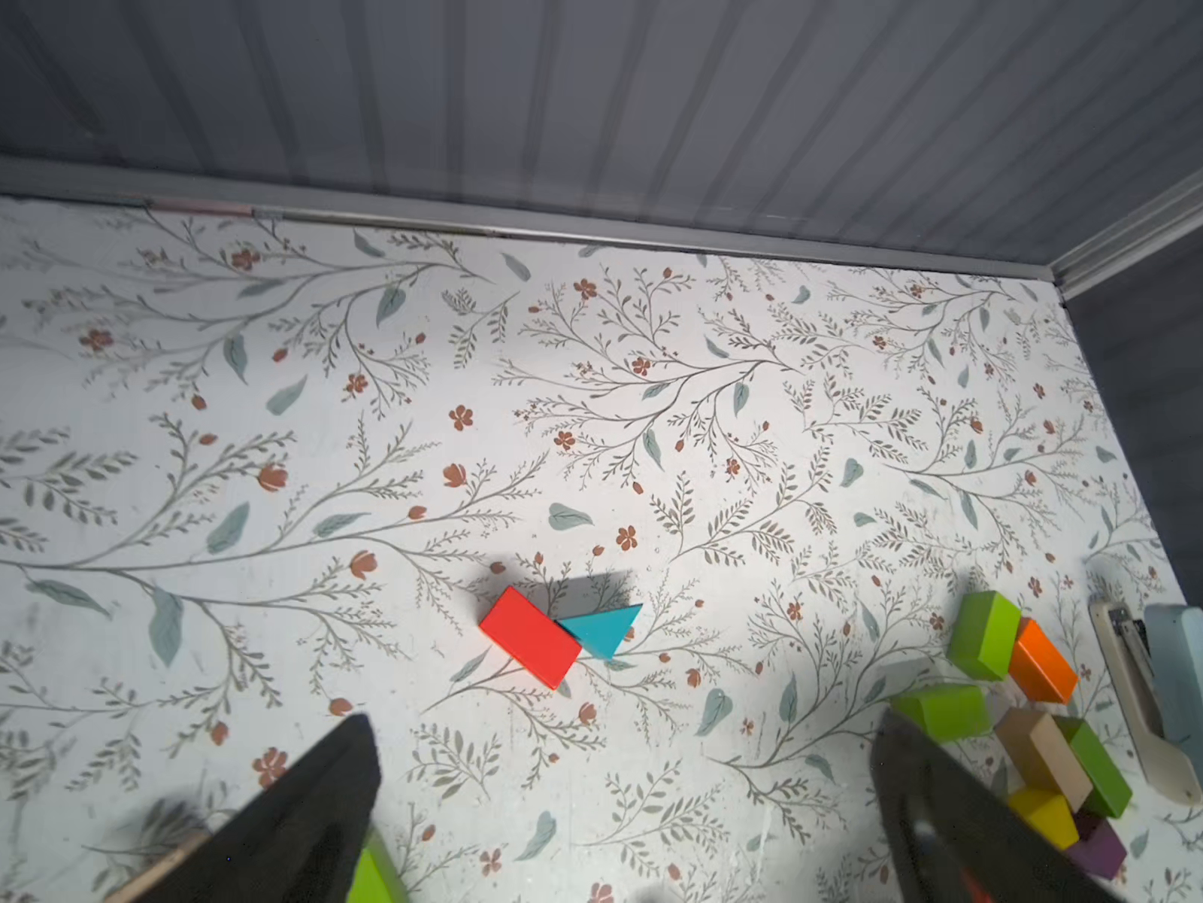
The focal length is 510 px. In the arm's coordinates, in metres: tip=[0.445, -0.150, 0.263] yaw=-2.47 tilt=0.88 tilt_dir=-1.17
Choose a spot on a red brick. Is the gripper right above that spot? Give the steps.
Red brick: at (529, 638)
Spot straight below the gripper: (501, 685)
Error right in the picture ≈ 0.012 m
Error up in the picture ≈ 0.025 m
Picture right, in the arm's axes = (cos(yaw), sin(yaw)) = (cos(-2.47), sin(-2.47)) = (-0.783, -0.622)
Picture up, in the arm's axes = (-sin(yaw), cos(yaw)) = (0.622, -0.783)
Move = error right × picture right + error up × picture up = 0.012 × (-0.783, -0.622) + 0.025 × (0.622, -0.783) = (0.006, -0.027) m
Target = tip + move = (0.445, -0.150) + (0.006, -0.027) = (0.451, -0.177) m
Length of the move = √(0.006² + (-0.027)²) = 0.028 m
Lined up (within 0.02 m)? 0.028 ≥ 0.02, so no
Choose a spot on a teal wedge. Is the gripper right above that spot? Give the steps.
Teal wedge: at (603, 629)
Spot straight below the gripper: (501, 685)
Error right in the picture ≈ 0.057 m
Error up in the picture ≈ 0.030 m
Picture right, in the arm's axes = (cos(yaw), sin(yaw)) = (cos(-2.47), sin(-2.47)) = (-0.783, -0.622)
Picture up, in the arm's axes = (-sin(yaw), cos(yaw)) = (0.622, -0.783)
Move = error right × picture right + error up × picture up = 0.057 × (-0.783, -0.622) + 0.030 × (0.622, -0.783) = (-0.026, -0.059) m
Target = tip + move = (0.445, -0.150) + (-0.026, -0.059) = (0.419, -0.209) m
Length of the move = √((-0.026)² + (-0.059)²) = 0.064 m
Lined up (within 0.02 m)? 0.064 ≥ 0.02, so no
